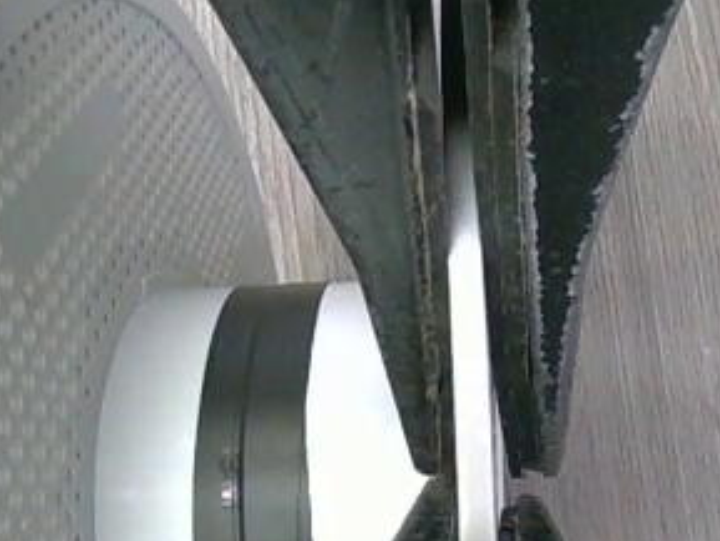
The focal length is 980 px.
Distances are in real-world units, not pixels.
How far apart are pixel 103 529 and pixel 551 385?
84 millimetres

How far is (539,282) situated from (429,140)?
2.0 cm

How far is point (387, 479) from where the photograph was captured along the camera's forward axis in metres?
0.156

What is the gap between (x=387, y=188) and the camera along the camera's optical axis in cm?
9.7

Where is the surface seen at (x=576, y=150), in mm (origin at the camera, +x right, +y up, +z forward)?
(21, 11, 93)

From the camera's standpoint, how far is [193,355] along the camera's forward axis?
0.171 meters

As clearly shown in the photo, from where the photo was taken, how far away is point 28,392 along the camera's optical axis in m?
0.145

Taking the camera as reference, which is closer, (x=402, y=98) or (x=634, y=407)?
(x=402, y=98)

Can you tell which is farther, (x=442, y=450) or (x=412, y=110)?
(x=442, y=450)

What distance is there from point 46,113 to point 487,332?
0.260 feet

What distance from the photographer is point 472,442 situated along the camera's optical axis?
0.102 m

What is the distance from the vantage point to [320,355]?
166 millimetres

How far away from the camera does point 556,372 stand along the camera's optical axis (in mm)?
114

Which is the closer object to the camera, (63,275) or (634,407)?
(63,275)

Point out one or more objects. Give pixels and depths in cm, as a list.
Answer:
- black-banded hub (242,482): 16.0 cm

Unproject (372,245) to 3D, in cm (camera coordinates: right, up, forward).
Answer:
(0.1, 0.2, 10.2)

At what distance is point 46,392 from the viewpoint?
14.9 cm
